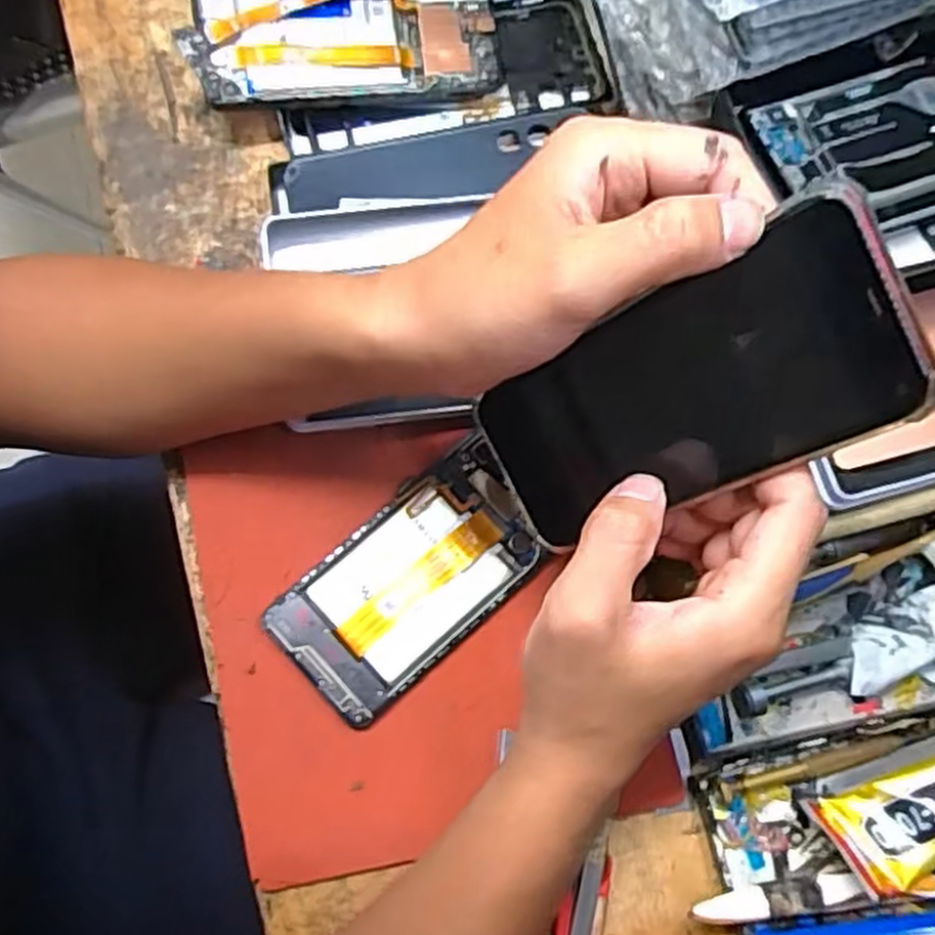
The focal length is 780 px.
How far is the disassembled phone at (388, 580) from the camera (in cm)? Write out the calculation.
Edges: (305, 677), (513, 494)
Physical size across the view ≈ 13.4 cm
Size in pixels = √((513 − 305)² + (677 − 494)²) = 277 px
Distance from the camera = focal length × physical size ÷ size in pixels = 780 × 13.4 ÷ 277 = 37.7 cm
